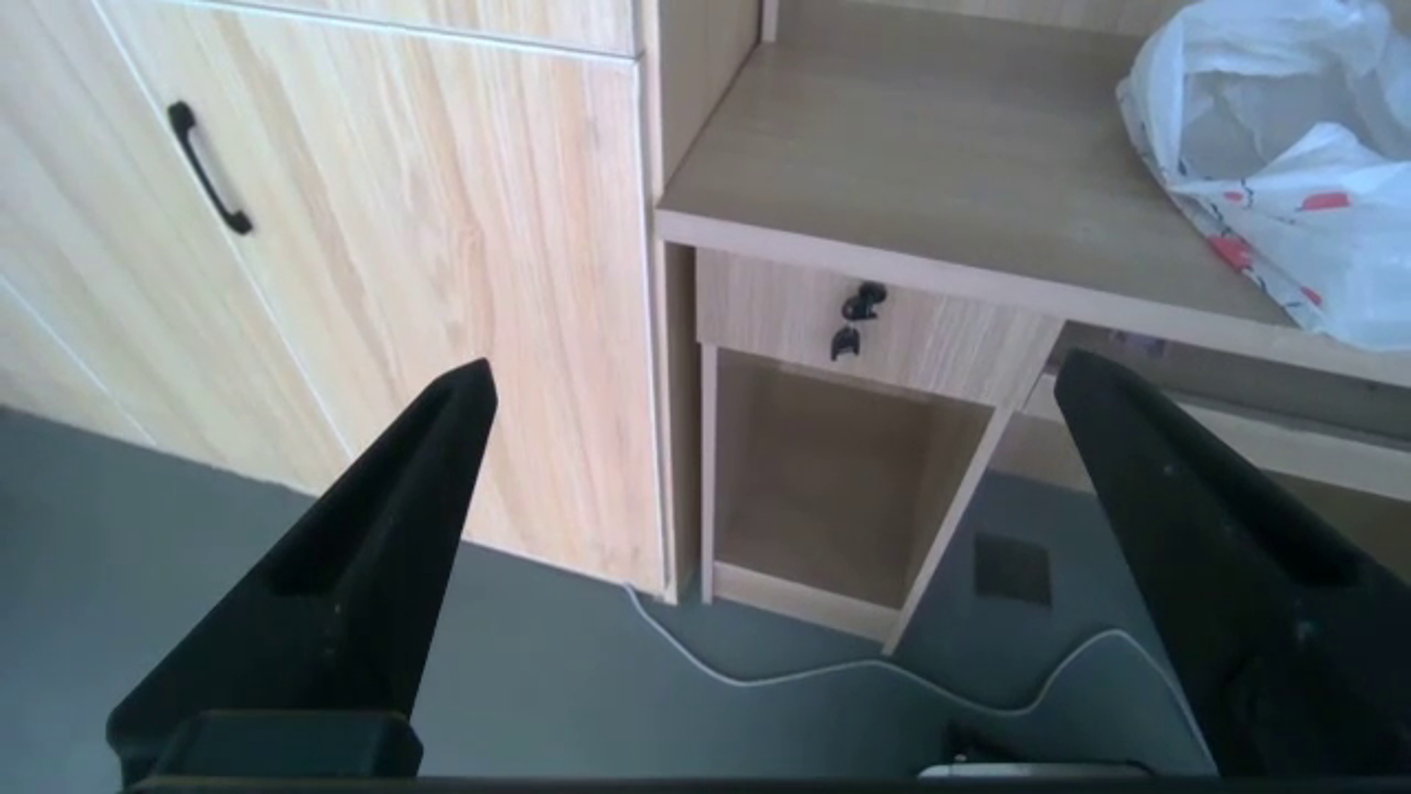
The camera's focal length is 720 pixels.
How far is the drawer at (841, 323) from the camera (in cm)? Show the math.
True span ~ 28.3 cm
Endpoints: (697, 295), (1043, 364)
Span in pixels = sqrt((1043 - 697)**2 + (364 - 295)**2) = 353 px
Distance from the camera = focal length * true span / span in pixels = 720 * 28.3 / 353 = 57.7 cm
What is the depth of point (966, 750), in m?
0.936
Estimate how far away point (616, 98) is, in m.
0.487
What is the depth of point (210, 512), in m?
1.174
